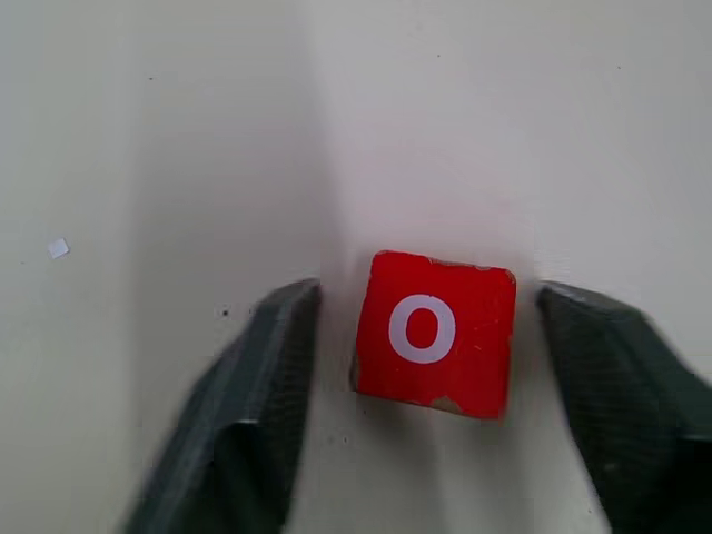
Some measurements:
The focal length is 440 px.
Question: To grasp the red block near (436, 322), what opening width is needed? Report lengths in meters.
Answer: about 0.031 meters

